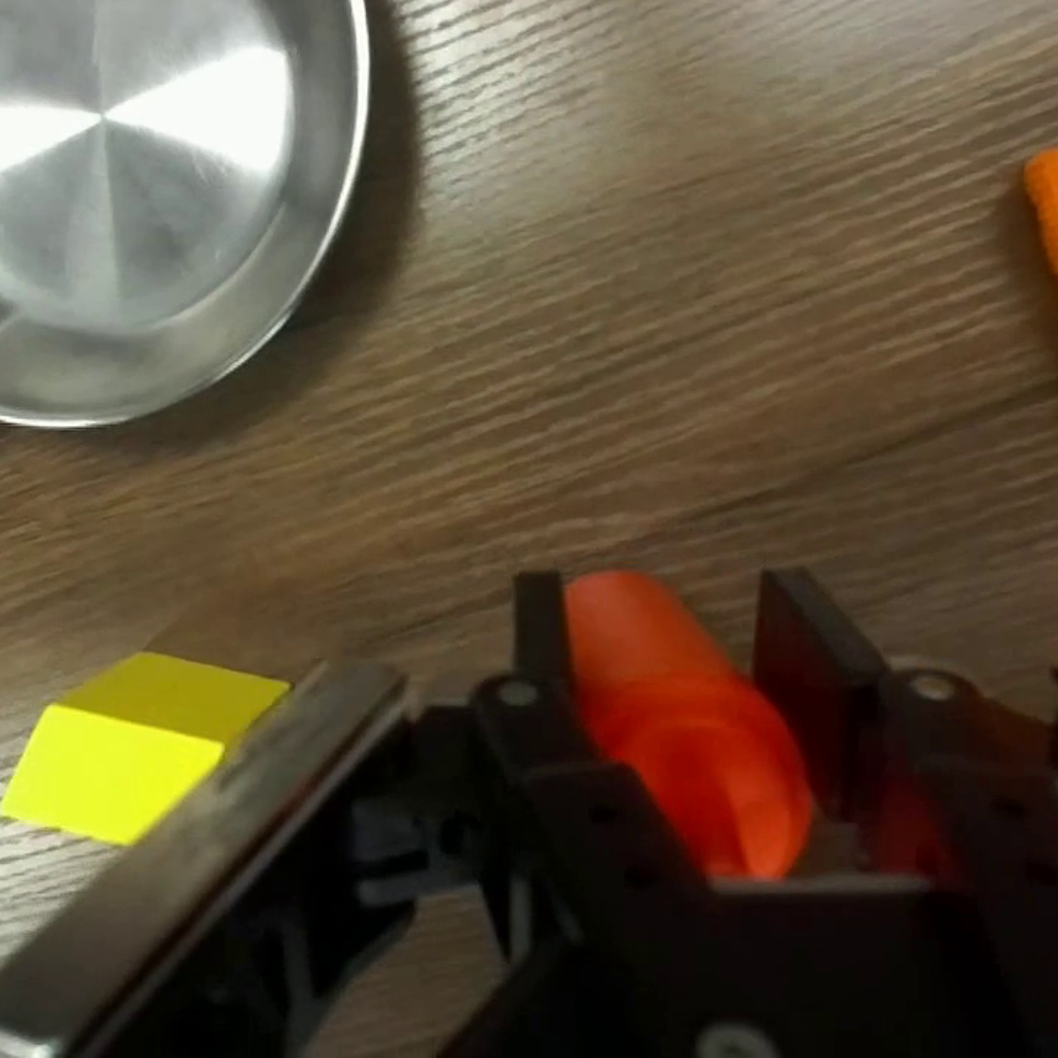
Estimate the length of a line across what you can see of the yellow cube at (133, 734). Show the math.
Real size: about 5.1 cm
Edge pixels: (34, 825), (211, 664)
Size in the image = sqrt((211 - 34)^2 + (825 - 664)^2) = 239 px
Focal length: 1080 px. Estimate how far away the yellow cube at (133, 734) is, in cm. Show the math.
Distance from the camera = focal length * real size / size in the image = 1080 * 5.1 / 239 = 23.0 cm
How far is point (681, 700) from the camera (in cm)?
13.9
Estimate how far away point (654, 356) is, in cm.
23.1
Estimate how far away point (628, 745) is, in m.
0.14
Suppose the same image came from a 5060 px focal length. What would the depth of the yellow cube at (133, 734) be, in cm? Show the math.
Distance from the camera = focal length * real size / size in the image = 5060 * 5.1 / 239 = 108.0 cm
